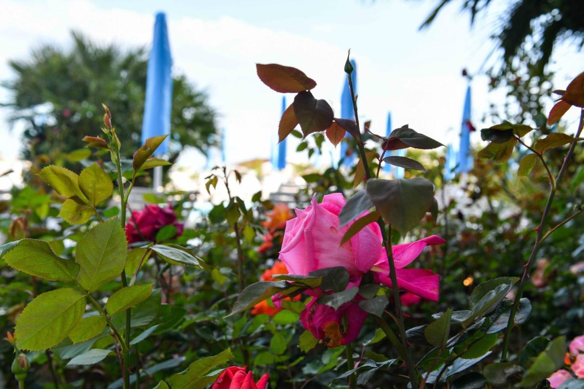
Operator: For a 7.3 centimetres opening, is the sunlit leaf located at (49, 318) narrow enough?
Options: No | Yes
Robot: Yes
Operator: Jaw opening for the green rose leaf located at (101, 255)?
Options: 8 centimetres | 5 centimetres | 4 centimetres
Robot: 4 centimetres
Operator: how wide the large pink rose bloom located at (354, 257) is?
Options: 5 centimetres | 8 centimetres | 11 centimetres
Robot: 11 centimetres
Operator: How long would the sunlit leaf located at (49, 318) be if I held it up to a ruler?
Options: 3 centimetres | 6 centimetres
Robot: 6 centimetres
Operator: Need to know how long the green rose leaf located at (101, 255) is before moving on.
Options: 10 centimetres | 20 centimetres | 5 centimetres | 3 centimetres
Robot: 5 centimetres
